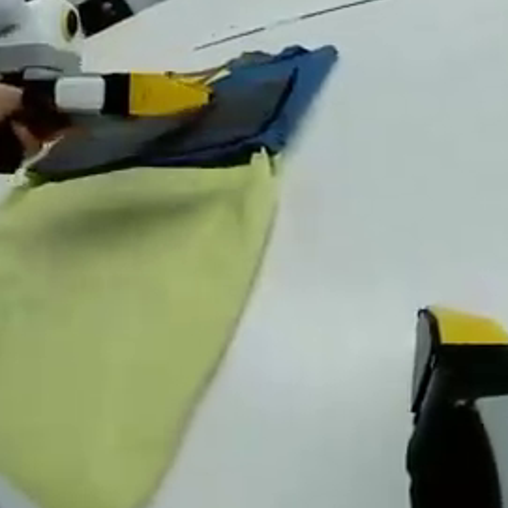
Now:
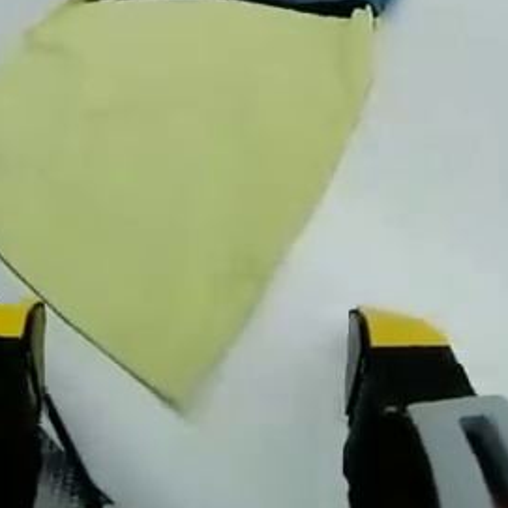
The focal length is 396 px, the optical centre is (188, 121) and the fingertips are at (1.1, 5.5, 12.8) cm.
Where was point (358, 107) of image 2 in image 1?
[259, 254]
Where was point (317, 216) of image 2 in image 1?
[223, 368]
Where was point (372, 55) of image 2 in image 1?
[273, 195]
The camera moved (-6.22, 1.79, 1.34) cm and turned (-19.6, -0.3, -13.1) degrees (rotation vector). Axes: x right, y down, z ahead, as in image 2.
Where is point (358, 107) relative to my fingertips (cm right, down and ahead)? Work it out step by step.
Same point in image 1: (259, 254)
Lens distortion: too large to triangulate
Depth by eye ~ 19.0 cm
Right of the camera ~ 8.8 cm
Down from the camera ~ -0.7 cm
Offset = (right, down, depth) - fingertips = (8.8, -0.7, 19.0) - (1.1, 5.5, 12.8) = (7.7, -6.2, 6.2) cm
If I closed now, would that point be between the fingertips? no
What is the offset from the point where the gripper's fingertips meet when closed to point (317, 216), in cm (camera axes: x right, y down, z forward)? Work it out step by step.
Same point in image 1: (223, 368)
Lens distortion: too large to triangulate
Depth by eye ~ 15.1 cm
Right of the camera ~ 5.2 cm
Down from the camera ~ 3.8 cm
Offset = (right, down, depth) - fingertips = (5.2, 3.8, 15.1) - (1.1, 5.5, 12.8) = (4.1, -1.7, 2.3) cm
If I closed now, would that point be between the fingertips? no
